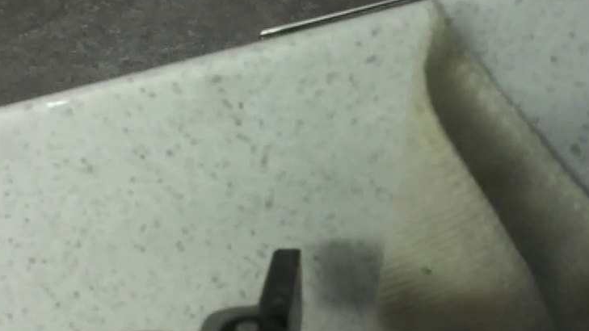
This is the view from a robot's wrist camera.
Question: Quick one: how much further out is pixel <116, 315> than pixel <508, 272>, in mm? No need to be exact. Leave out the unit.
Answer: 42

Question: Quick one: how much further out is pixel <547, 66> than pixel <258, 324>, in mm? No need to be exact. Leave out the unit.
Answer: 31

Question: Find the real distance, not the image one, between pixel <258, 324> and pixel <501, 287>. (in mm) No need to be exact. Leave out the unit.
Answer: 73

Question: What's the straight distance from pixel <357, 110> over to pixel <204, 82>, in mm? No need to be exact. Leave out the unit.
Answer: 44

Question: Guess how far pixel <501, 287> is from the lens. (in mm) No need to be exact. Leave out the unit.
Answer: 154

